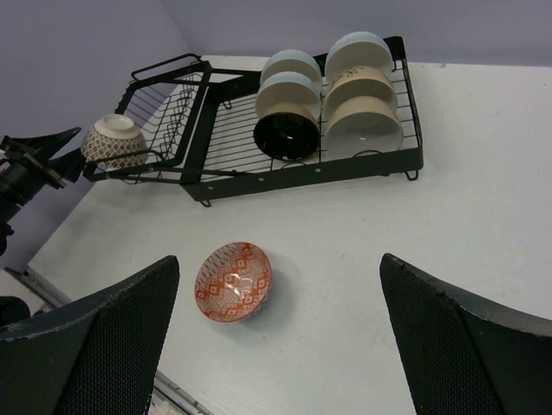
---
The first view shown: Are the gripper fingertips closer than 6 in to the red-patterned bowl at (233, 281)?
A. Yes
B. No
B. No

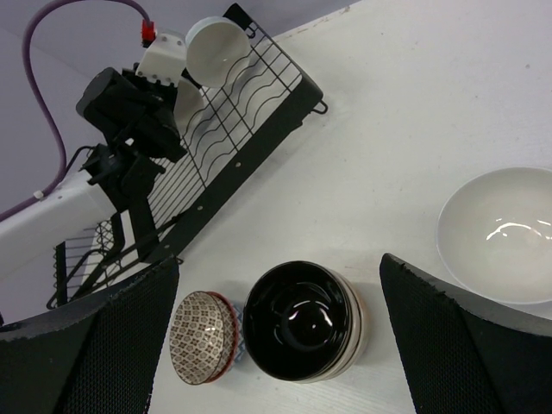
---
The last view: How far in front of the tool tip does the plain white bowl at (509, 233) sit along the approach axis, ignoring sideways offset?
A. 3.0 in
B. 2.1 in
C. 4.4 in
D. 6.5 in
C. 4.4 in

